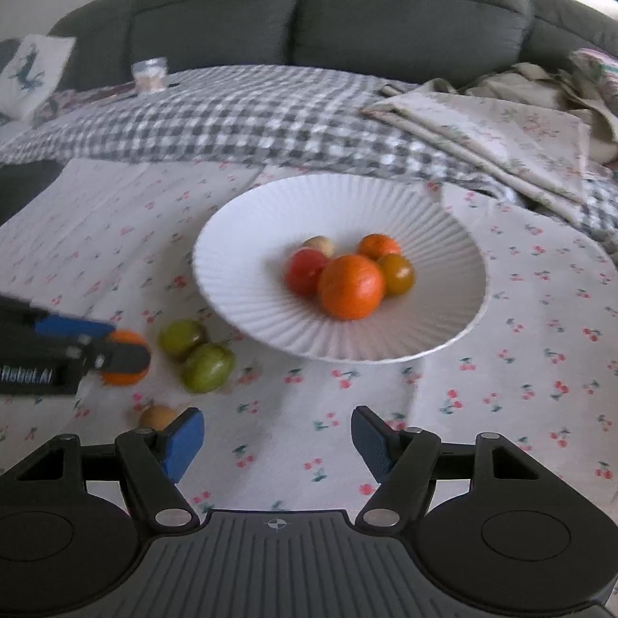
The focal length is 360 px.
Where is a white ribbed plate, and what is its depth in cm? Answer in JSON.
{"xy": [242, 252], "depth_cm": 26.7}
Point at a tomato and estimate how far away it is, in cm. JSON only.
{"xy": [305, 266], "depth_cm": 24.1}
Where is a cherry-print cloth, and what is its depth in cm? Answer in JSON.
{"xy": [551, 372], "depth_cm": 19.7}
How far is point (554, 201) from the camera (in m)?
0.294
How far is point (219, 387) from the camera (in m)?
0.219
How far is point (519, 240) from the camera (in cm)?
28.9
